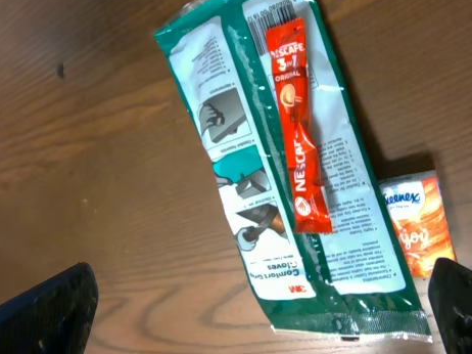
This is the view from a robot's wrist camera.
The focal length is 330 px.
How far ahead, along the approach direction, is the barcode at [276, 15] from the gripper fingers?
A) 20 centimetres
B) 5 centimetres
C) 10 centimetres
A) 20 centimetres
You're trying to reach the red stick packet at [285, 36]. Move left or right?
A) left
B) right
B) right
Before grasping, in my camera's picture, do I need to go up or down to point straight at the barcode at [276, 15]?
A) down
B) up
B) up
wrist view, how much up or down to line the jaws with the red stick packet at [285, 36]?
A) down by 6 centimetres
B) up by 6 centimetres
B) up by 6 centimetres
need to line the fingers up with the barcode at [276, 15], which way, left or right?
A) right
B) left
A) right
